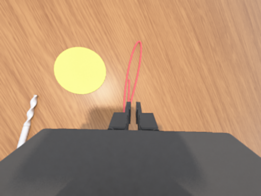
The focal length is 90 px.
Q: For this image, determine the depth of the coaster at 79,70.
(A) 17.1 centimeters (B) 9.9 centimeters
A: A
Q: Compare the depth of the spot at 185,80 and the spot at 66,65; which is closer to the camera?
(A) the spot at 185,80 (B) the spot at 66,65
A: B
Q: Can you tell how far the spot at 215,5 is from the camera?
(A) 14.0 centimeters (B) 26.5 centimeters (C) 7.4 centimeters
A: B
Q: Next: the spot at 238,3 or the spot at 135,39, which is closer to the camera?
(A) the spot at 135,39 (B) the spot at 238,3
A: A
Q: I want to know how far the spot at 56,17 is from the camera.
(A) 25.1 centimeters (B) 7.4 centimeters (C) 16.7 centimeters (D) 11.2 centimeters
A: C
